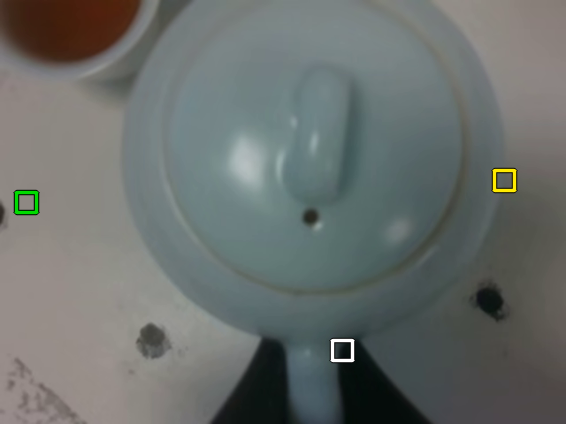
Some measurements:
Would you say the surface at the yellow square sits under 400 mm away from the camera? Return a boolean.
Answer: True
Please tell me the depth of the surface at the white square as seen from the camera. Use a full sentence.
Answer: The distance between the camera and the surface at the white square comes out to 114 mm.
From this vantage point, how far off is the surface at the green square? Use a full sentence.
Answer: The distance between the lens and the surface at the green square is 191 mm.
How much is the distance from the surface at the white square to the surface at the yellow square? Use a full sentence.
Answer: The segment joining the surface at the white square and the surface at the yellow square has a length of 96 mm.
